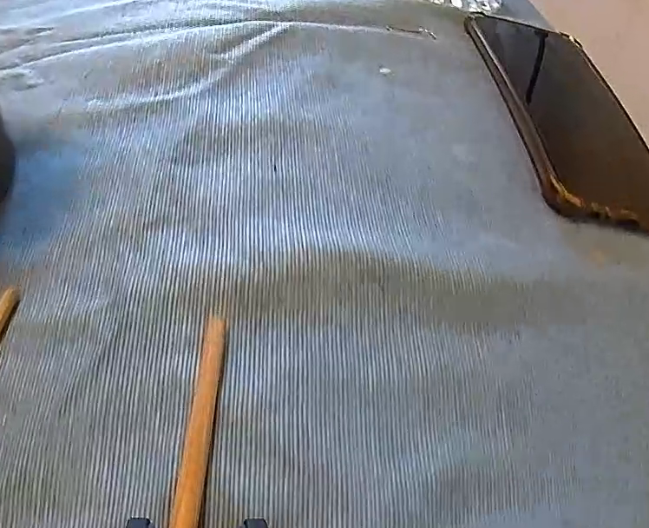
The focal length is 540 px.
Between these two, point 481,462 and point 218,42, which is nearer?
point 481,462

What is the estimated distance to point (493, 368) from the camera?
15.7cm

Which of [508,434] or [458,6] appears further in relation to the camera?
[458,6]

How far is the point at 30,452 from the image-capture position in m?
0.12

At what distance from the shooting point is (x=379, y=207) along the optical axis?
189 millimetres

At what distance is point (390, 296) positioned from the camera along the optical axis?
0.544 feet

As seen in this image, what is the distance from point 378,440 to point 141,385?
0.07 metres

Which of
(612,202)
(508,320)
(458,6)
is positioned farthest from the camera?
(458,6)

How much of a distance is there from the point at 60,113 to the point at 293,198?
0.363 feet

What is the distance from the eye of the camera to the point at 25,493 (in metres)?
0.11

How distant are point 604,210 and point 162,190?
176 mm

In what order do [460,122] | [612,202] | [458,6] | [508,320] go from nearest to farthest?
[508,320] < [612,202] < [460,122] < [458,6]

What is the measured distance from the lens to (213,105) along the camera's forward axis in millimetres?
214

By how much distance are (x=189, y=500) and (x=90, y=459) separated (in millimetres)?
29

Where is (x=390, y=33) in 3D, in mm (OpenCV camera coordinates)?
(42, -128, 275)

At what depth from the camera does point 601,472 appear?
14.2 cm

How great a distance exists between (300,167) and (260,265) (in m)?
0.05

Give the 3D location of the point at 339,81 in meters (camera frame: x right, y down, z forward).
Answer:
(0.010, -0.084, 0.237)

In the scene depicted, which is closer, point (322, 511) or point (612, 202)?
point (322, 511)

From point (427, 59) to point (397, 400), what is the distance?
0.625 feet

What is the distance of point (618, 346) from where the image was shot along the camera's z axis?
172 millimetres

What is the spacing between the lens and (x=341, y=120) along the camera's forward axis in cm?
21.7

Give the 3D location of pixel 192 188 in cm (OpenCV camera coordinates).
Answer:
(-4.5, -2.7, 18.2)
